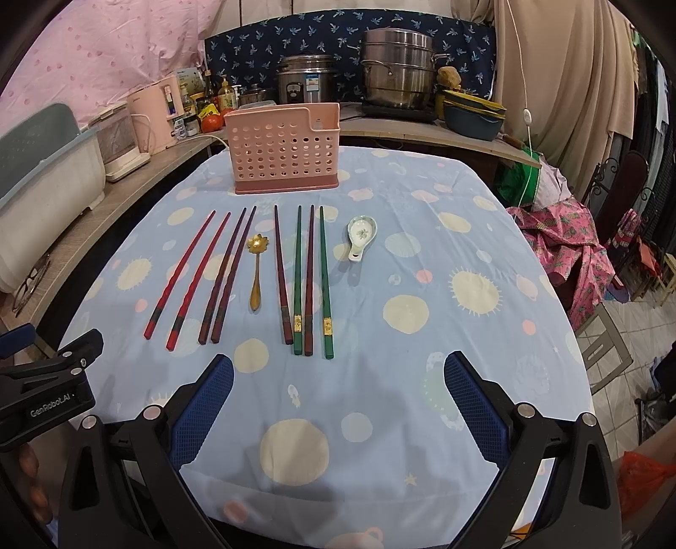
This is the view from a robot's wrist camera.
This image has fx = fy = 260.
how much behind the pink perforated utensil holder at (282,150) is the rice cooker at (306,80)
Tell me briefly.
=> The gap is 39 centimeters.
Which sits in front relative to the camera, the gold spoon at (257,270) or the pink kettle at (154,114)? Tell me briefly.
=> The gold spoon, by the look of it.
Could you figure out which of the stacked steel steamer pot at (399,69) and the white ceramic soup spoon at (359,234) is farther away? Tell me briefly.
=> The stacked steel steamer pot sits farther back.
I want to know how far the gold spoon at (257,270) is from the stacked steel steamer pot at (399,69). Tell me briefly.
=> approx 85 centimeters
